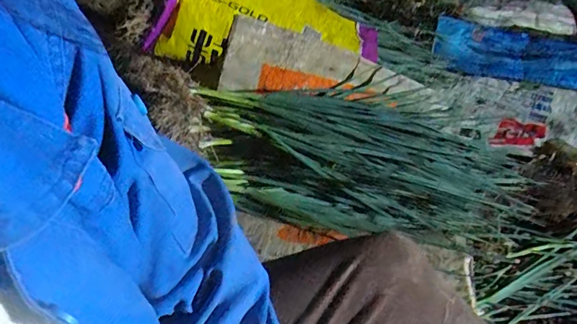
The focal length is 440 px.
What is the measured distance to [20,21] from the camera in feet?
0.669

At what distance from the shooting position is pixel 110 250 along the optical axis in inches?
10.69

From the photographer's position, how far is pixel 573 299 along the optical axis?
0.798m

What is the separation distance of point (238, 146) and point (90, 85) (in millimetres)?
682

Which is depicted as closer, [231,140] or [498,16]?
[231,140]

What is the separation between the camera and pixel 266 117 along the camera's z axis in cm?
92.6

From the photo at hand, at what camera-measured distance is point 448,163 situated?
0.945m

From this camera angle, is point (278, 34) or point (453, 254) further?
point (278, 34)

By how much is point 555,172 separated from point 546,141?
0.083 m

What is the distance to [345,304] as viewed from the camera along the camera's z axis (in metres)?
0.449

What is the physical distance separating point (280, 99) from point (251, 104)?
7.0 centimetres

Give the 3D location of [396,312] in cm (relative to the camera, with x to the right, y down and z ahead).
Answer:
(10.8, 15.2, 44.4)

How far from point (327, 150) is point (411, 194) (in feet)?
0.602

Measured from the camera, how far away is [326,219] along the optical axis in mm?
892

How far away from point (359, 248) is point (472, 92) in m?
0.985

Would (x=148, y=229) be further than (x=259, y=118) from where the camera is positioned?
No

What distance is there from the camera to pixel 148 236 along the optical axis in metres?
0.301

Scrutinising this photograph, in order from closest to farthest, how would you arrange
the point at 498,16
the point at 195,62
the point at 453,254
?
the point at 453,254
the point at 195,62
the point at 498,16

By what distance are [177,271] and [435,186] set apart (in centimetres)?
66.1

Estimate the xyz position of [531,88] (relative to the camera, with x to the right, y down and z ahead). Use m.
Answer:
(0.695, -0.211, 1.259)

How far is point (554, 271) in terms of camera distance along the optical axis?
826 mm

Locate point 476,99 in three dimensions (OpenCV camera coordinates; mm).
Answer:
(547, -184, 1284)

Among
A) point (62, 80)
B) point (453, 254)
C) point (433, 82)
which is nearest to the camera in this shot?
point (62, 80)
